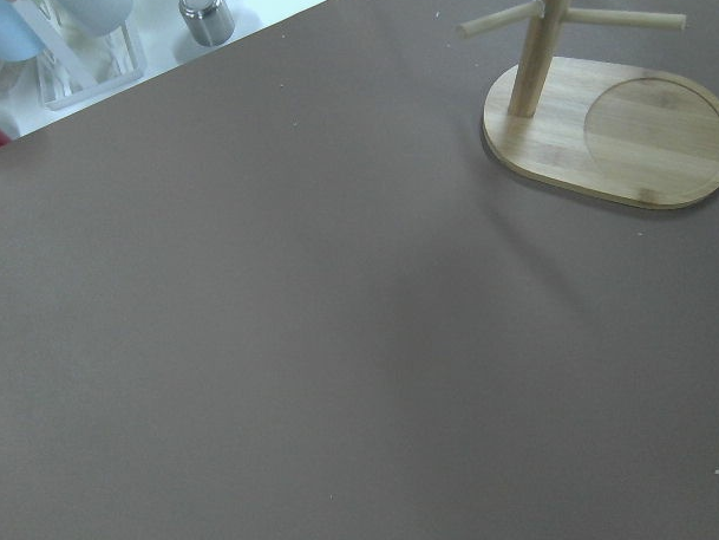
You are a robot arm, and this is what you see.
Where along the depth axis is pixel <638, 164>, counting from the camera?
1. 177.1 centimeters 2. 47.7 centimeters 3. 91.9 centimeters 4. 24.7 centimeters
2
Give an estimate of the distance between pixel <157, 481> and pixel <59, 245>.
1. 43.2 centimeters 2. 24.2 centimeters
2
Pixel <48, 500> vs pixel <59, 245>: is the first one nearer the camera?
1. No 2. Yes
2
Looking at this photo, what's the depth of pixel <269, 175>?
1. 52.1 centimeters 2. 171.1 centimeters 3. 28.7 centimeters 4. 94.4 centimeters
1
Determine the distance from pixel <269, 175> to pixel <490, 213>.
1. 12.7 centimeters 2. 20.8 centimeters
2
